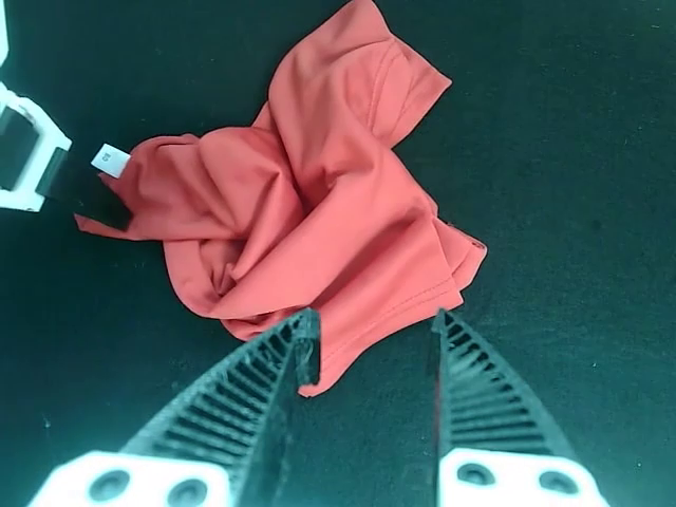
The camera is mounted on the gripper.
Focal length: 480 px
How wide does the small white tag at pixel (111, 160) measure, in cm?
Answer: 1.8 cm
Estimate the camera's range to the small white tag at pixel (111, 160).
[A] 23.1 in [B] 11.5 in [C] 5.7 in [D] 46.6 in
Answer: [B] 11.5 in
